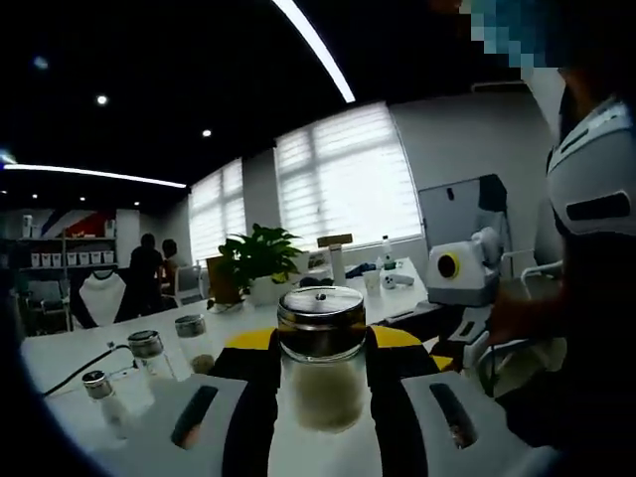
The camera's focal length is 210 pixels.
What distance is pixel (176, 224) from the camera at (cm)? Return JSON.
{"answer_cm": 385.6}
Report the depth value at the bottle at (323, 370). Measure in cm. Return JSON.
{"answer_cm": 8.7}
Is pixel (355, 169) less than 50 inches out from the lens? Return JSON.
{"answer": false}
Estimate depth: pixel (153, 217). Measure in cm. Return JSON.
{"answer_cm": 378.3}
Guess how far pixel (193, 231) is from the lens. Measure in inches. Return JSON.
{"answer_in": 141.9}
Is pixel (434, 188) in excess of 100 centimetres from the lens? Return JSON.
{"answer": true}
